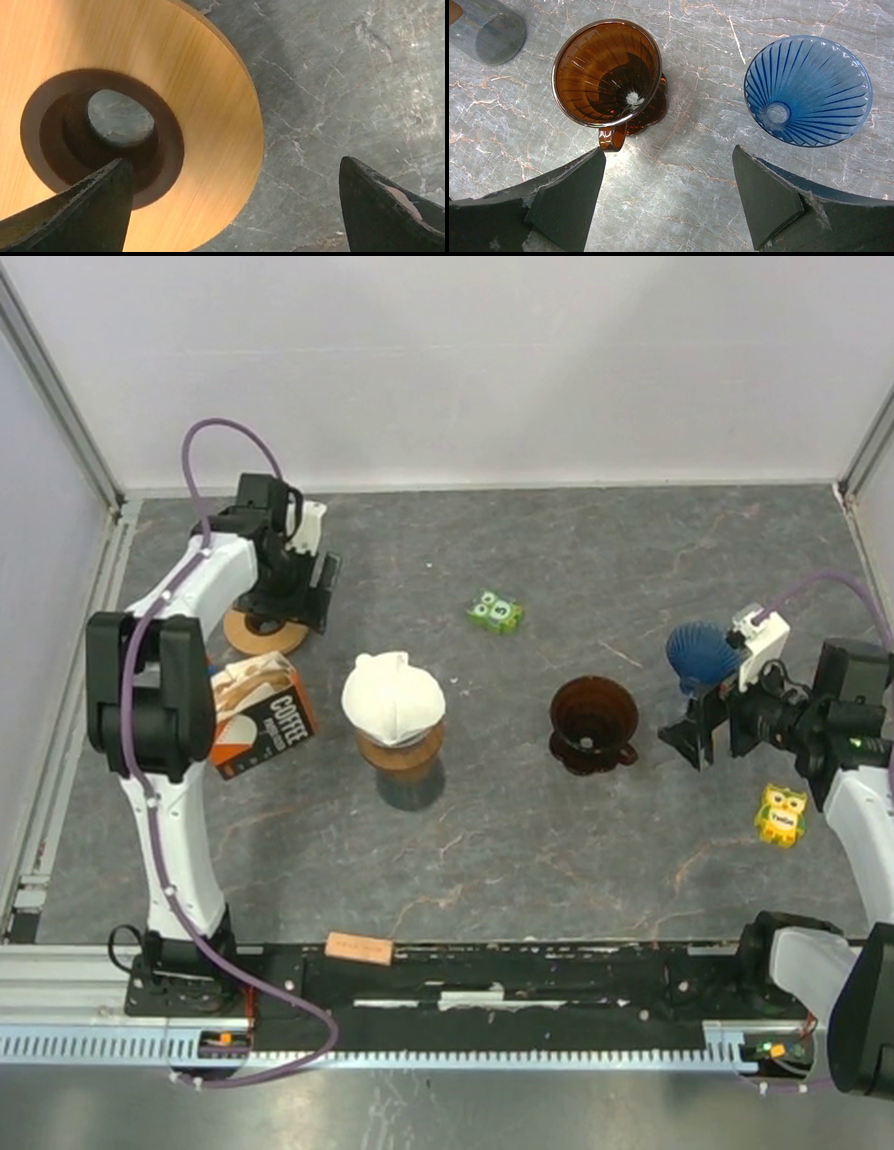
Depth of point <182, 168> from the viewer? 0.159 metres, roughly.
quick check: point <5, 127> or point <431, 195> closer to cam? I'd say point <5, 127>.
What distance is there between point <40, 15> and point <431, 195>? Straight line: 0.179 metres.
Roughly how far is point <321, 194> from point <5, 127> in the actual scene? About 0.134 metres apart.
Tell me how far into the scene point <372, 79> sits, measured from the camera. Around 0.165 metres.
